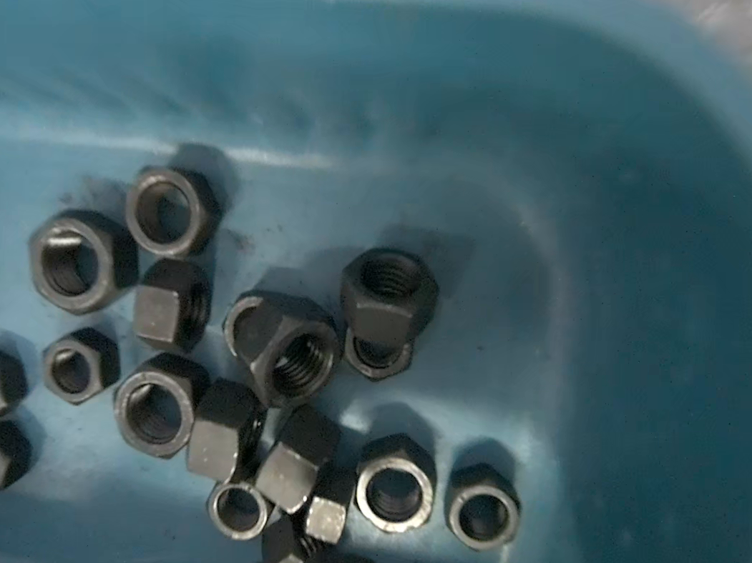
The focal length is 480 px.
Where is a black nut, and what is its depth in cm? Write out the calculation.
Position in the image: (172, 291)
Endpoints: (167, 350), (177, 259)
Size in pixels = sqrt((177 - 167)^2 + (350 - 259)^2) = 92 px
True size ≈ 2.2 cm
Depth = focal length * true size / size in pixels = 480 * 2.2 / 92 = 11.5 cm
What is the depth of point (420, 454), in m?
0.130
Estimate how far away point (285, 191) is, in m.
0.127
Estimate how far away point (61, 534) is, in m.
0.155
